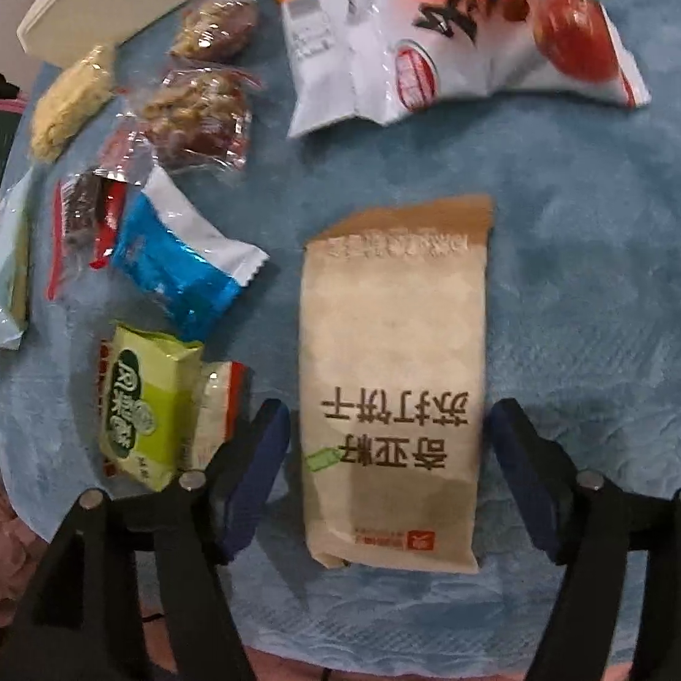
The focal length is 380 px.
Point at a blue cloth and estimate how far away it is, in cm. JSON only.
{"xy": [664, 251], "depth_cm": 10.8}
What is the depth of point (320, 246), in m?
0.118
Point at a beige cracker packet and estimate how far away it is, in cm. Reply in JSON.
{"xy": [395, 374], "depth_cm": 11.0}
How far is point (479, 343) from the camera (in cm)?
10.9
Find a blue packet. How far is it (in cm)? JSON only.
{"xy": [181, 258], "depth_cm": 12.4}
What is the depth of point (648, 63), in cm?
11.2
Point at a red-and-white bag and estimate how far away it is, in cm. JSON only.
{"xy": [486, 7], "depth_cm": 8.6}
